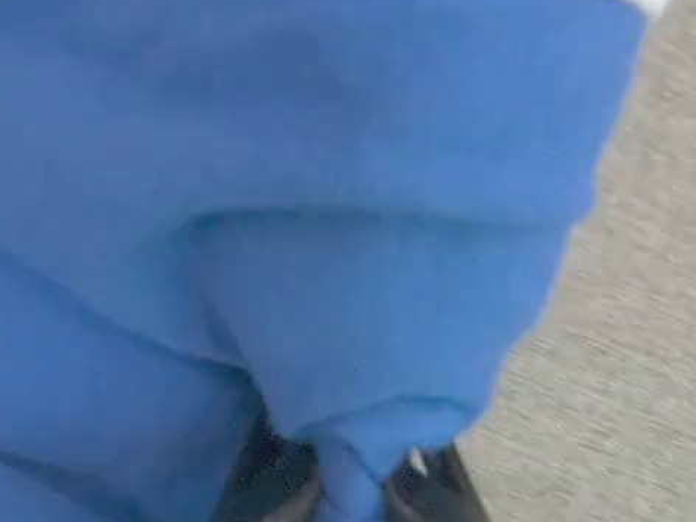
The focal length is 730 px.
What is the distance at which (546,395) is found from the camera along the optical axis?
0.157 m

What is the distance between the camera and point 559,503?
0.156 metres

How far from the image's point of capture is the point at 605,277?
0.161 meters

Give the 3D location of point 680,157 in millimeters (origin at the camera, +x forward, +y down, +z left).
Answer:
(166, -23, -74)

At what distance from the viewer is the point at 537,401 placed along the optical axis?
0.156 m

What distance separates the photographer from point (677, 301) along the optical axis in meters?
0.163

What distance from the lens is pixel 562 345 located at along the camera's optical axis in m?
0.158

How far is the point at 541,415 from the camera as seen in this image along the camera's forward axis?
15.6 centimetres

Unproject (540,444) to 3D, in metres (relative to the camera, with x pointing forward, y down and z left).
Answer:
(0.156, 0.039, -0.041)

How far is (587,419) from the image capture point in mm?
158

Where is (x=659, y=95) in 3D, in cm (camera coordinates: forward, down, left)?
(16.7, -3.6, -6.9)

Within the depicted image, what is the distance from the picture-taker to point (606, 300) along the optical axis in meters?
0.160
